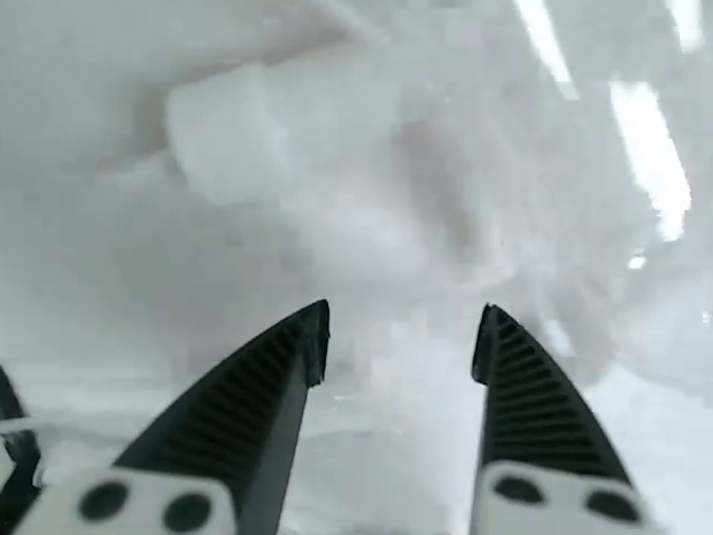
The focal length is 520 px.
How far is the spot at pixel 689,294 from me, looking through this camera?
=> The spot at pixel 689,294 sits about 14.7 cm away.
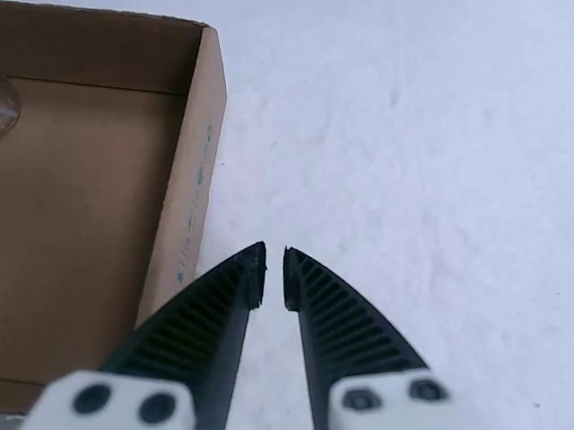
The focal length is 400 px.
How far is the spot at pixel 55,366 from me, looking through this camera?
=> The spot at pixel 55,366 sits about 18.4 cm away.
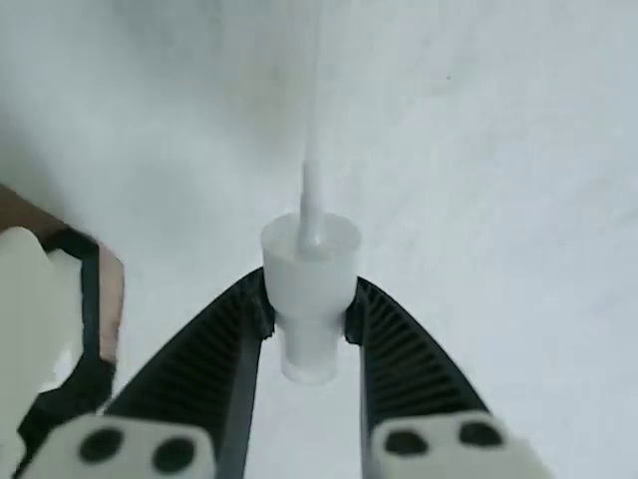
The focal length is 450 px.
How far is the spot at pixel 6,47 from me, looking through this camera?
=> The spot at pixel 6,47 sits about 15.5 cm away.
